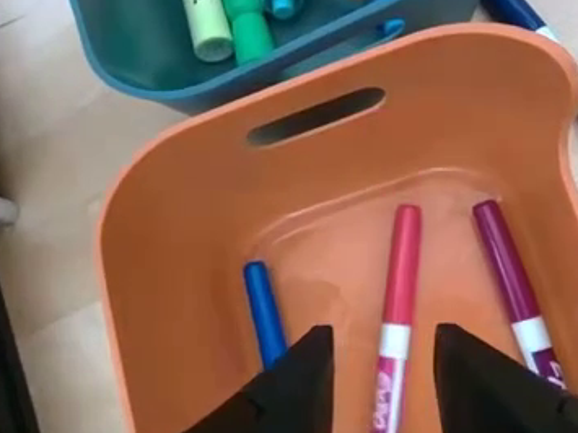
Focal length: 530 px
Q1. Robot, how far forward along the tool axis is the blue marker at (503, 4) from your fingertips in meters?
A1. 0.140

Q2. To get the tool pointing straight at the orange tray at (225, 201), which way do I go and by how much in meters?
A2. left by 0.047 / up by 0.005

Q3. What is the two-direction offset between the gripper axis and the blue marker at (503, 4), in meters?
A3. right by 0.065 / up by 0.078

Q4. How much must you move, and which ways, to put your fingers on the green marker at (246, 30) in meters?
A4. left by 0.042 / up by 0.069 / forward by 0.152

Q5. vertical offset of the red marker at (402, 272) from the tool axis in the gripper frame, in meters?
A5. down by 0.022

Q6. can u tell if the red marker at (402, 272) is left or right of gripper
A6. right

